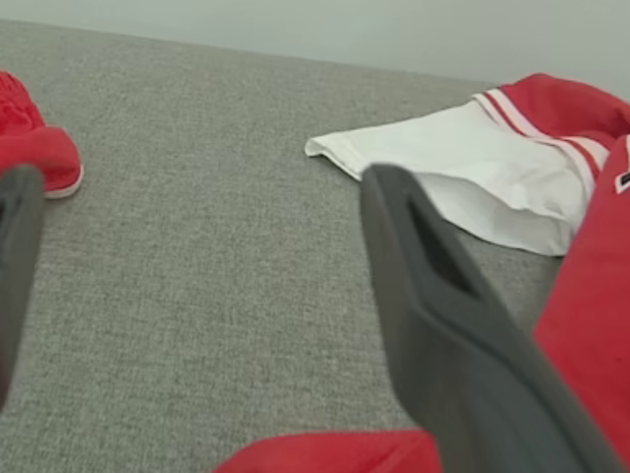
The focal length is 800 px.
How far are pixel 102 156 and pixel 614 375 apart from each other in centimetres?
20.8

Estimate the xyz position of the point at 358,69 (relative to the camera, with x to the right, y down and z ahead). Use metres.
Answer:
(0.024, -0.098, 0.467)

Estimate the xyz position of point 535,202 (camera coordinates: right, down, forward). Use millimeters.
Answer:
(89, -15, 344)

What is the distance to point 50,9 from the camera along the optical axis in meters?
0.60

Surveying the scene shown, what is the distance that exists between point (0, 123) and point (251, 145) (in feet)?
0.38

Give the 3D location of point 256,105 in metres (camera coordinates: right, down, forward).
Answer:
(-0.030, -0.065, 0.391)

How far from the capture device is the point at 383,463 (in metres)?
0.20

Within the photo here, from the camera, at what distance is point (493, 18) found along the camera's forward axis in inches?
24.83

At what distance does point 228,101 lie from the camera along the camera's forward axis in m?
0.39

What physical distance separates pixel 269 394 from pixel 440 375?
0.16 meters

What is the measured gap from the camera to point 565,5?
2.060 ft

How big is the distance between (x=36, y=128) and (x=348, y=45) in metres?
0.40

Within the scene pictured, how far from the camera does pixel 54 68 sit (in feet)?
1.30

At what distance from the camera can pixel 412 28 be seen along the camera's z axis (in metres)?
0.63

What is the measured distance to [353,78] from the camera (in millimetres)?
449

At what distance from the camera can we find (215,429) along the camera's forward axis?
23.0cm
